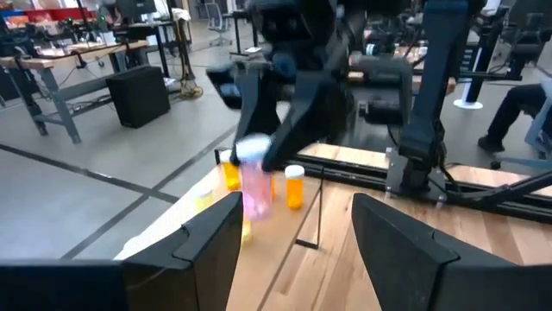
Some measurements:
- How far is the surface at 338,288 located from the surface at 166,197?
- 1.85 m
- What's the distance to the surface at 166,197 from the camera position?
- 2.05 m
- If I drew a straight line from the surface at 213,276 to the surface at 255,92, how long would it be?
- 0.18 m
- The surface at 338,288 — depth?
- 0.45 m
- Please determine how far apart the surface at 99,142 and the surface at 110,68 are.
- 1.27 m
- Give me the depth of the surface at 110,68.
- 3.60 m
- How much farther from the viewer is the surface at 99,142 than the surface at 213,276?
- 2.81 m
